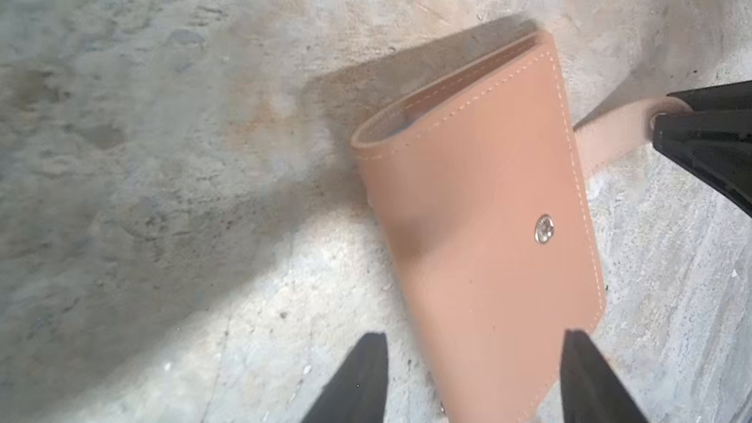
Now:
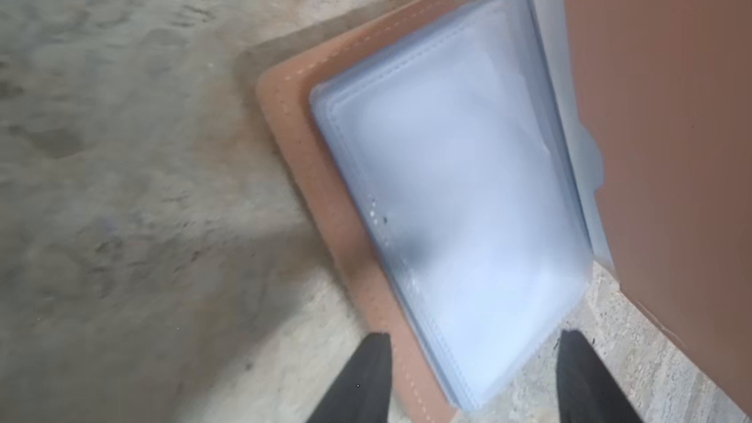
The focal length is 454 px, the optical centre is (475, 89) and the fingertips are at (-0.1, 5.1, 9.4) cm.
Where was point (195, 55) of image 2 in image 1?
[213, 50]
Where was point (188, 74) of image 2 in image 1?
[208, 68]
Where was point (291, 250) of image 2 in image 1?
[312, 216]
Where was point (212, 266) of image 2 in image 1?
[244, 232]
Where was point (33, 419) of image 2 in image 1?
[111, 357]
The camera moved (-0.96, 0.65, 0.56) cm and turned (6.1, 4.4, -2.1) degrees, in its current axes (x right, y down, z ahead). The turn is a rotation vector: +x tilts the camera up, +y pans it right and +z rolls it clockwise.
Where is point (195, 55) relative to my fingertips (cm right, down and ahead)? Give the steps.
Match in image 1: (213, 50)
Lens distortion: small
With the camera's turn undone = (213, 50) rotated by (-6.1, -4.4, 2.1) degrees = (166, 87)
Parallax in y = 87 - 55 = 32 px
Pixels from centre = 87 - 89 = -2 px
Depth = (focal length * move down - pixels from centre * move ahead) / parallax = (454 * 0.65 - (-2) * 0.56) / 32 = (295.1 - (-1.12)) / 32 = 296.22 / 32 = 9.3 cm
Right of the camera = (x - centre x) * depth / focal length = (195 - 475) * 9.3 / 454 = -5.7 cm
Down from the camera = (y - centre y) * depth / focal length = (55 - 89) * 9.3 / 454 = -0.7 cm
Offset = (right, down, depth) - fingertips = (-5.7, -0.7, 9.3) - (-0.1, 5.1, 9.4) = (-5.6, -5.8, -0.1) cm
Between the fingers? no
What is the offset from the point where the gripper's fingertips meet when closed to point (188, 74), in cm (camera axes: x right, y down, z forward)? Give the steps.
Match in image 1: (208, 68)
Lens distortion: small
With the camera's turn undone = (208, 68) rotated by (-6.1, -4.4, 2.1) degrees = (159, 106)
Parallax in y = 106 - 74 = 32 px
Pixels from centre = 106 - 89 = 17 px
Depth = (focal length * move down - pixels from centre * move ahead) / parallax = (454 * 0.65 - 17 * 0.56) / 32 = (295.1 - 9.52) / 32 = 285.58 / 32 = 8.9 cm
Right of the camera = (x - centre x) * depth / focal length = (188 - 475) * 8.9 / 454 = -5.6 cm
Down from the camera = (y - centre y) * depth / focal length = (74 - 89) * 8.9 / 454 = -0.3 cm
Offset = (right, down, depth) - fingertips = (-5.6, -0.3, 8.9) - (-0.1, 5.1, 9.4) = (-5.5, -5.4, -0.5) cm
Between the fingers? no
